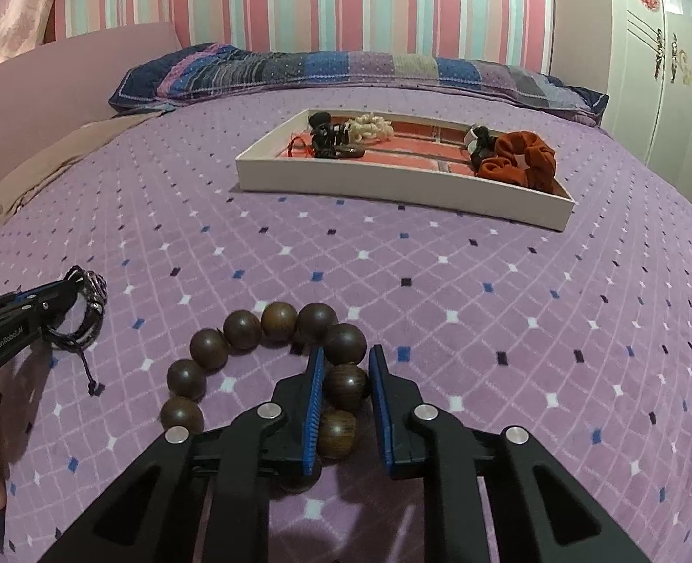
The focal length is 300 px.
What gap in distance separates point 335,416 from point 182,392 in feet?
0.23

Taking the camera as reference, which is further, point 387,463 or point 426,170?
point 426,170

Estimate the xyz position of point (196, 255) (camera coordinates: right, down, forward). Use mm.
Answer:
(-111, -19, 204)

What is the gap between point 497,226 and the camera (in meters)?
0.23

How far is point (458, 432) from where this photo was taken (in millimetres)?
65

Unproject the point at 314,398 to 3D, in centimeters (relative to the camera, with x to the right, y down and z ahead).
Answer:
(-0.9, 3.4, 8.4)

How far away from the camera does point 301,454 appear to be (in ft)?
0.20

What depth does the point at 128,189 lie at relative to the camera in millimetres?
317

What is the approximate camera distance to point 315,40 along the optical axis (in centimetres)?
127.4

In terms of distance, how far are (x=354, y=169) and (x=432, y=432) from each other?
8.84 inches

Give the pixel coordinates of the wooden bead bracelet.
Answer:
(264, 334)

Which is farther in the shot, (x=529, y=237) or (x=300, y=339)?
(x=529, y=237)

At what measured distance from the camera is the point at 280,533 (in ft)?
0.27

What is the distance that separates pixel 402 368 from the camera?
135 millimetres

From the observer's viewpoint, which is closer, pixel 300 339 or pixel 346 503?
pixel 346 503

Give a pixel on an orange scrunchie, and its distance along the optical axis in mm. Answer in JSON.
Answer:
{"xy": [520, 158], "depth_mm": 263}

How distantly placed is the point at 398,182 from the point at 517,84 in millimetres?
1124

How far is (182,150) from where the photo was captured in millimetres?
431

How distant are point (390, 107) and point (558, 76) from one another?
141.3 cm
